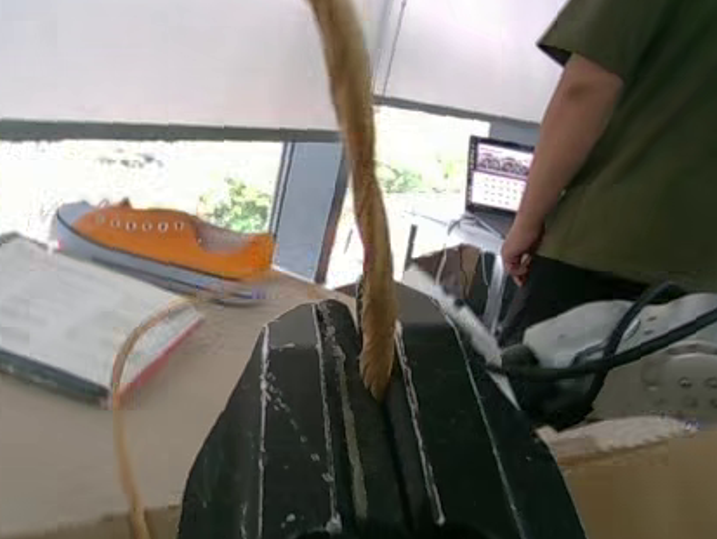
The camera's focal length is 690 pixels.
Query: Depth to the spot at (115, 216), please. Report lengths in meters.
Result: 0.75 m
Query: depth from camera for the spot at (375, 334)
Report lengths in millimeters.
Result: 72 mm
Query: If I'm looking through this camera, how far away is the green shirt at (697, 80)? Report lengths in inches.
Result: 41 in
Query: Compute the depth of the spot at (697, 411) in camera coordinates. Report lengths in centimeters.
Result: 33 cm
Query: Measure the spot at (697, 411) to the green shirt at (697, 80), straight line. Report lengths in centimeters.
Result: 85 cm
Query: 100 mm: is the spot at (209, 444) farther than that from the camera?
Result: nope
